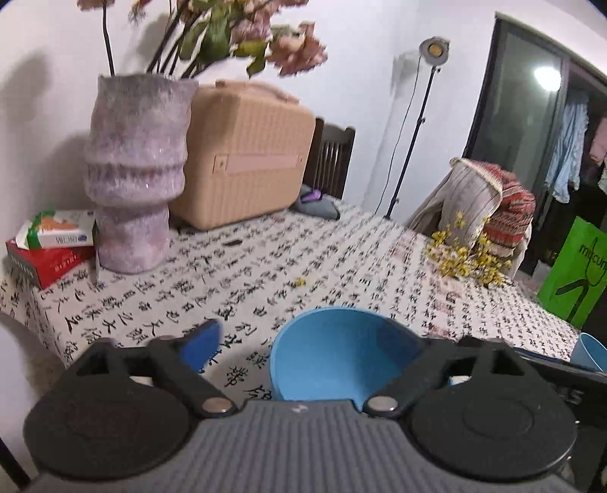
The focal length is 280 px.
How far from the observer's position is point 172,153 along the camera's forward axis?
11.32 inches

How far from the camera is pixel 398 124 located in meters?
1.729

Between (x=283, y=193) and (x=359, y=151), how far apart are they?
3.575 feet

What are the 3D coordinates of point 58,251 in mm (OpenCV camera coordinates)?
(-310, -1, 264)

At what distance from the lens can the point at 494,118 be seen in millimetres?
1604

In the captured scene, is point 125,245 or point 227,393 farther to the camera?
point 125,245

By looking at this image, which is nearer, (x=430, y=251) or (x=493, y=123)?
(x=430, y=251)

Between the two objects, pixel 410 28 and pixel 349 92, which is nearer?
pixel 349 92

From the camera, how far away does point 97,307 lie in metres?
0.259

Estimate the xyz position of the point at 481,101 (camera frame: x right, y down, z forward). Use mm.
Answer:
(1336, -1118, 1568)

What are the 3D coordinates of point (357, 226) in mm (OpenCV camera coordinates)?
(144, -67, 714)

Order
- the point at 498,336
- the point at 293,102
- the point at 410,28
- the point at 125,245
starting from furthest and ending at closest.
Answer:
1. the point at 410,28
2. the point at 293,102
3. the point at 498,336
4. the point at 125,245

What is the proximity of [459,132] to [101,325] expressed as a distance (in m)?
2.162

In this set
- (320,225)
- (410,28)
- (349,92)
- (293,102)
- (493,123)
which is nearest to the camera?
(293,102)

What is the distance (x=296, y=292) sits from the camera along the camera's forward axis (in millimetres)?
394

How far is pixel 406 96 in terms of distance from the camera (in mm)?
1638

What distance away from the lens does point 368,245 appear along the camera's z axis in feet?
2.006

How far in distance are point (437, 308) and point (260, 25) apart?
0.523m

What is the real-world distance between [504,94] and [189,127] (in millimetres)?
2294

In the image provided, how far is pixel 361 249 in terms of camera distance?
58.4 centimetres

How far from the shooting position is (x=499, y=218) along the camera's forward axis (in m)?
1.035

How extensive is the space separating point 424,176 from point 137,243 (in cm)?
189.8

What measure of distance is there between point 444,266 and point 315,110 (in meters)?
0.699
